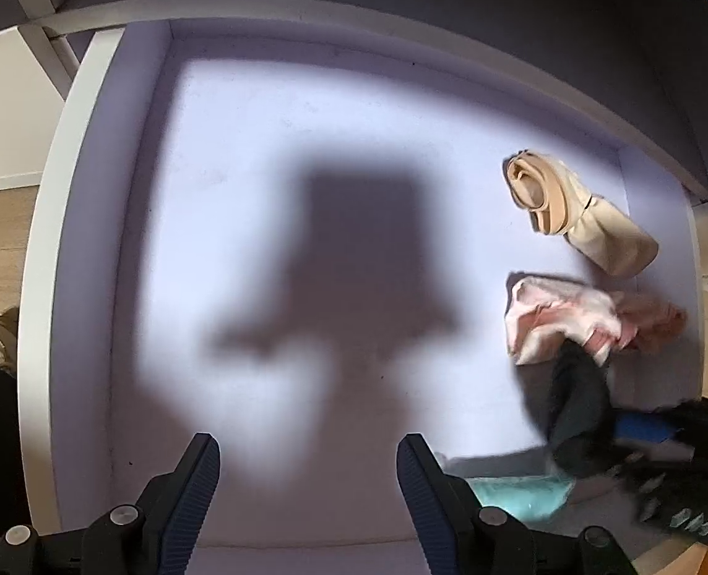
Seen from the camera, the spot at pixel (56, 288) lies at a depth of 12.1 centimetres.
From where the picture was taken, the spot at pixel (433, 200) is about 24.8 centimetres away.
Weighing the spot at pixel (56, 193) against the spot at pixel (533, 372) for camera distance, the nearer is the spot at pixel (56, 193).
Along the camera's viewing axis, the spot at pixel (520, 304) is 24.5 centimetres out.
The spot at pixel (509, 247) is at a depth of 26.0 centimetres.
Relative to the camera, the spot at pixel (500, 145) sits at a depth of 27.3 centimetres.
